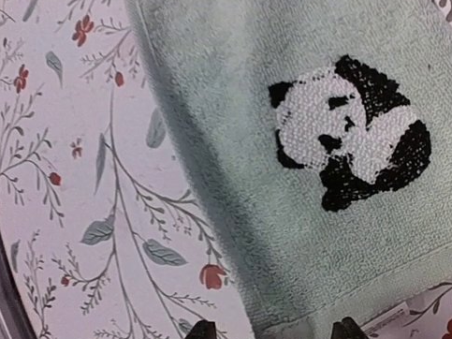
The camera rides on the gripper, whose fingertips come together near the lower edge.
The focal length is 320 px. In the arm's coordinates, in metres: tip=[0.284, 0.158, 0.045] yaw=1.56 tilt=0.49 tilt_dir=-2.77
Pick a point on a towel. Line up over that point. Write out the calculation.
Towel: pixel (344, 148)
Going straight down, the gripper lands at: (286, 302)
Error right in the image ~ 0.023 m
Error up in the image ~ 0.060 m
Image right, in the arm's axes = (cos(yaw), sin(yaw)) = (cos(1.56), sin(1.56)) = (0.011, 1.000)
Image up, in the arm's axes = (-sin(yaw), cos(yaw)) = (-1.000, 0.011)
Move = error right * image right + error up * image up = 0.023 * (0.011, 1.000) + 0.060 * (-1.000, 0.011) = (-0.060, 0.024) m
New position = tip + move = (0.284, 0.158) + (-0.060, 0.024) = (0.224, 0.182) m
Distance to move = sqrt((-0.060)**2 + 0.024**2) = 0.065 m
Lined up before moving (within 0.02 m)? 0.065 >= 0.02, so no
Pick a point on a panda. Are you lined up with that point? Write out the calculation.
Panda: pixel (346, 125)
Going straight down, the gripper lands at: (286, 302)
Error right in the image ~ 0.024 m
Error up in the image ~ 0.068 m
Image right, in the arm's axes = (cos(yaw), sin(yaw)) = (cos(1.56), sin(1.56)) = (0.011, 1.000)
Image up, in the arm's axes = (-sin(yaw), cos(yaw)) = (-1.000, 0.011)
Move = error right * image right + error up * image up = 0.024 * (0.011, 1.000) + 0.068 * (-1.000, 0.011) = (-0.068, 0.025) m
New position = tip + move = (0.284, 0.158) + (-0.068, 0.025) = (0.216, 0.183) m
Distance to move = sqrt((-0.068)**2 + 0.025**2) = 0.072 m
Lined up (within 0.02 m)? 0.072 >= 0.02, so no
